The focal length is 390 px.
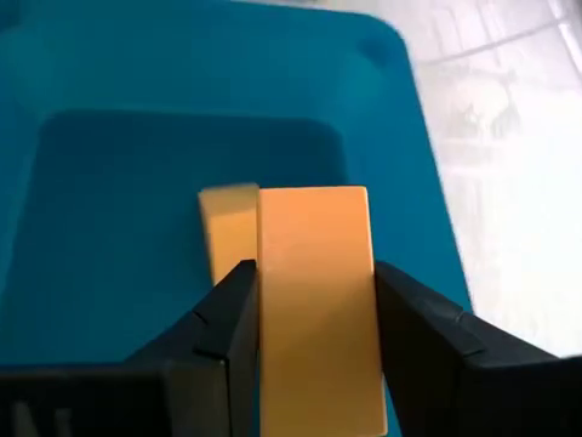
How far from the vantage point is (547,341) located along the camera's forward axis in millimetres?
204

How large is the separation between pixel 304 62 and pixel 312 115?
0.038 metres

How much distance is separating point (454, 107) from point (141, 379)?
27.5 centimetres

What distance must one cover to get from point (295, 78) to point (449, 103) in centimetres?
11.8

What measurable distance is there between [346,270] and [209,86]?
0.497ft

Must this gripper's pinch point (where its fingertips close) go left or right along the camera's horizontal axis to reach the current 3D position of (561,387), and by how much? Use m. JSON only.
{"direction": "right", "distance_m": 0.021}

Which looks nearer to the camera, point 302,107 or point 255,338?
point 255,338

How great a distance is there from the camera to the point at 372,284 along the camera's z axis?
0.095 meters

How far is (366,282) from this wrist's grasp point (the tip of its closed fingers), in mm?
18

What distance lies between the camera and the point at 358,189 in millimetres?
101

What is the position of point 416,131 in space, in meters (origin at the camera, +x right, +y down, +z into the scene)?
(0.053, -0.037, 0.166)

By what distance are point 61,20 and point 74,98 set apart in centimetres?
4.6

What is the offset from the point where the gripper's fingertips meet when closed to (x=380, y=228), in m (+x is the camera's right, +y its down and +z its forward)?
(0.034, -0.013, 0.081)

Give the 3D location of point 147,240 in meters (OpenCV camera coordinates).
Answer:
(-0.069, 0.011, 0.188)

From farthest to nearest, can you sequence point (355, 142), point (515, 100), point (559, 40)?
point (559, 40), point (515, 100), point (355, 142)

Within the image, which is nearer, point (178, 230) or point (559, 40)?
point (178, 230)

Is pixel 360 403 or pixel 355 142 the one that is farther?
pixel 355 142

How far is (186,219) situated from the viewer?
19.6cm

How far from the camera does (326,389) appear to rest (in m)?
0.088

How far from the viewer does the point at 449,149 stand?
0.247 metres

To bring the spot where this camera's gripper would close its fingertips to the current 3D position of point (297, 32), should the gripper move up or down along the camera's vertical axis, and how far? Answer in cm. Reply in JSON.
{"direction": "up", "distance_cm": 10.6}

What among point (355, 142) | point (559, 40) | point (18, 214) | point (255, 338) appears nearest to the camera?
point (255, 338)

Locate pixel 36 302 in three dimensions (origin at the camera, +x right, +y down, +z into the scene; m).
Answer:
(-0.110, 0.037, 0.168)

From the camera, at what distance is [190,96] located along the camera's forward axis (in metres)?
0.214

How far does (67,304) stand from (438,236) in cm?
15.8

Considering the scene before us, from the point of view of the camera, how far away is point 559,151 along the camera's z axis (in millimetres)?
264

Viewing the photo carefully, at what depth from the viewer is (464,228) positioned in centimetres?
22.4
